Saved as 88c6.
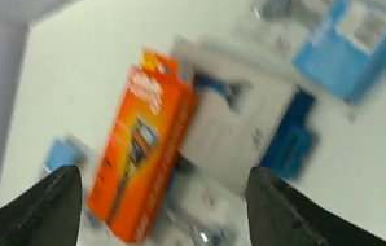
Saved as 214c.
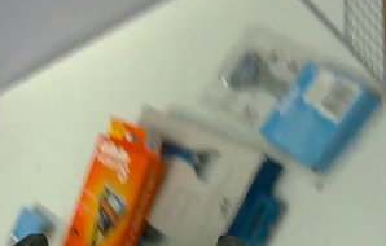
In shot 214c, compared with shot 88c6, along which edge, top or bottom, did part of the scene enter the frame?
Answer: Top
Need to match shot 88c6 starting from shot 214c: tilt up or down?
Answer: Down
